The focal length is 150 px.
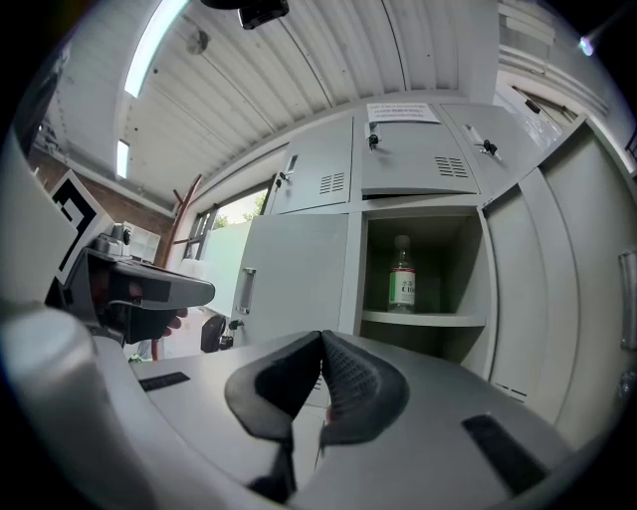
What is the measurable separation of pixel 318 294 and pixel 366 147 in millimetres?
371

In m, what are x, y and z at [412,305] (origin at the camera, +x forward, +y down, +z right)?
(0.324, 0.115, 0.214)

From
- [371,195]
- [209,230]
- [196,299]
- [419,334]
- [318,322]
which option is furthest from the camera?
[209,230]

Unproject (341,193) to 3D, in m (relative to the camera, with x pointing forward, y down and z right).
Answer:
(0.356, -0.158, 0.046)

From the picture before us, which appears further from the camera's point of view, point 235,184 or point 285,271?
point 235,184

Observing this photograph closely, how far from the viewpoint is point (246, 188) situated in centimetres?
216.4

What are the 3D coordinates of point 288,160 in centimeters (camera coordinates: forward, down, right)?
(51.5, -37.2, -13.5)

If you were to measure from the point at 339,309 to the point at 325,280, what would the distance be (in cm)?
6.3

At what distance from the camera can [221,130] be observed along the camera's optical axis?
4.504ft

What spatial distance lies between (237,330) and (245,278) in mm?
127

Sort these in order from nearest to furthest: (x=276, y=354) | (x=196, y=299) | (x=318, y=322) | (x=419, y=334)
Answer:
(x=276, y=354), (x=196, y=299), (x=318, y=322), (x=419, y=334)

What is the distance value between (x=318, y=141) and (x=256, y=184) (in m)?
2.00

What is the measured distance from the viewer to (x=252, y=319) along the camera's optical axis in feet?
1.02

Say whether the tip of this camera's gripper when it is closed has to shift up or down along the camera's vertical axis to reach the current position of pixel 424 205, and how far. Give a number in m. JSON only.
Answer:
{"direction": "up", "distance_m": 0.156}

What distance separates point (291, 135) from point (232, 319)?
5.923 ft

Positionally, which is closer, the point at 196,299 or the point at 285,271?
the point at 196,299

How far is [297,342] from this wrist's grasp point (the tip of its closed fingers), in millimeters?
19

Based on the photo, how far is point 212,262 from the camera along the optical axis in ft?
7.01

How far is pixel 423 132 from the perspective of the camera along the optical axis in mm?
289

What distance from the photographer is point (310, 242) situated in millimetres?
330

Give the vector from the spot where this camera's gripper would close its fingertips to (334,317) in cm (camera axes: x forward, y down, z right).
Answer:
(17.1, 6.1, 2.9)

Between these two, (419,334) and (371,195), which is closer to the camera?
(371,195)

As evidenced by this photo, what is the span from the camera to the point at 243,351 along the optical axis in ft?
0.22

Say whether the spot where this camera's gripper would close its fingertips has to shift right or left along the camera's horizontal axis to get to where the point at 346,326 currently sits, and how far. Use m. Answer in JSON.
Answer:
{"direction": "right", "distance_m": 0.050}

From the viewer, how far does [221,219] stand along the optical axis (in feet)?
8.01

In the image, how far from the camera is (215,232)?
7.631 feet

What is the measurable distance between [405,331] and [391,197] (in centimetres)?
50.9
